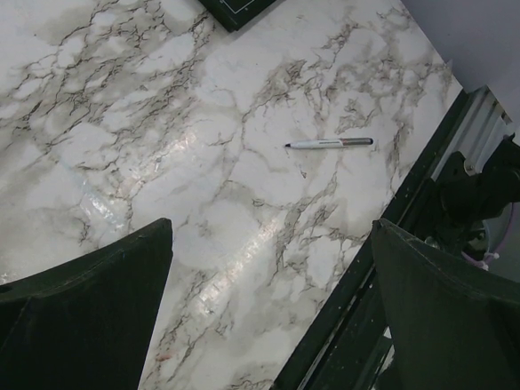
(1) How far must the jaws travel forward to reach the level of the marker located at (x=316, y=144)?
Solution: 21.0cm
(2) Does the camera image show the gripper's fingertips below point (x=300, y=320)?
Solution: no
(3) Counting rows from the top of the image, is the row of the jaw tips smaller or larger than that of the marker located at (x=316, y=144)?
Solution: larger
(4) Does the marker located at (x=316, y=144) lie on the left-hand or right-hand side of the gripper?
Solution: right
